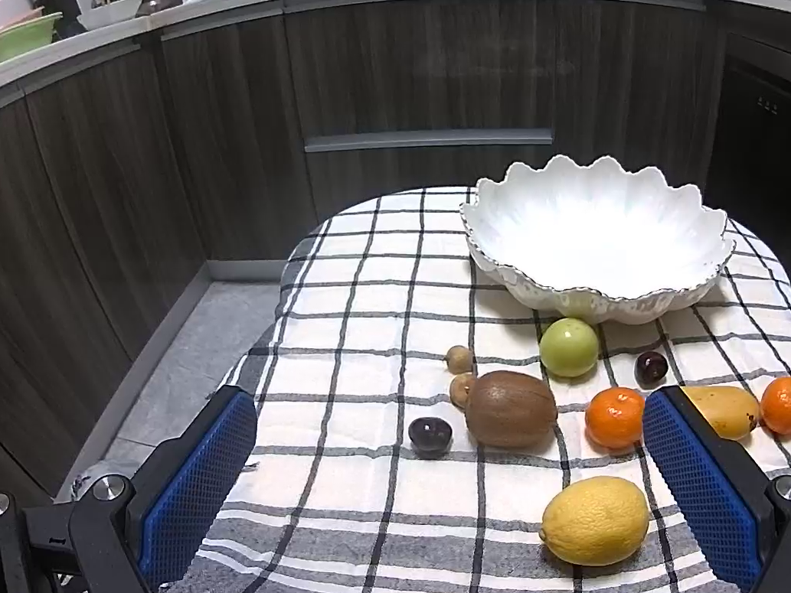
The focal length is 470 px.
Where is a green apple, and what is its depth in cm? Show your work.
Position in the image: (569, 347)
Opposite edges: (540, 357), (598, 342)
Apparent span = sqrt((598 - 540)^2 + (357 - 342)^2) = 60 px
Real span: about 4.8 cm
Depth = focal length * real span / apparent span = 470 * 4.8 / 60 = 37.6 cm
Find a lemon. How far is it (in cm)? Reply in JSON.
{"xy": [596, 519], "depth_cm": 21.2}
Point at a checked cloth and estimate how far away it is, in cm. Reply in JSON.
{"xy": [378, 577], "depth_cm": 23.0}
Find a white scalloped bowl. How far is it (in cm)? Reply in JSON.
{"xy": [596, 236], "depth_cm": 54.2}
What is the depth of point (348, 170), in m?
1.106
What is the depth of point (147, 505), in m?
0.060
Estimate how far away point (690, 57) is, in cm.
90.5
